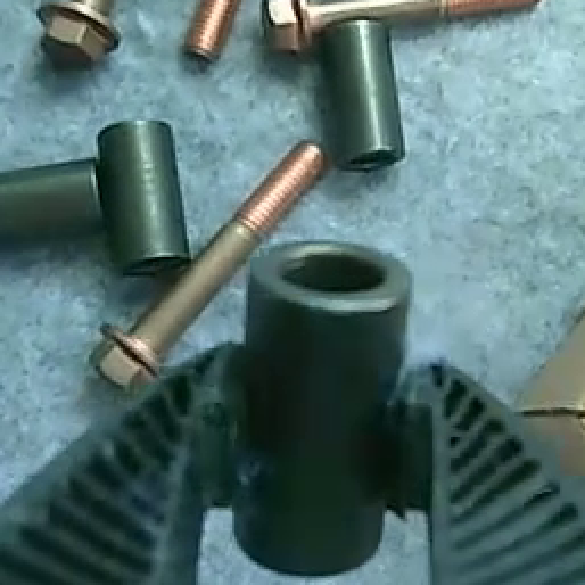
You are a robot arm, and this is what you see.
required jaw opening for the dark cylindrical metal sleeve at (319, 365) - 18mm
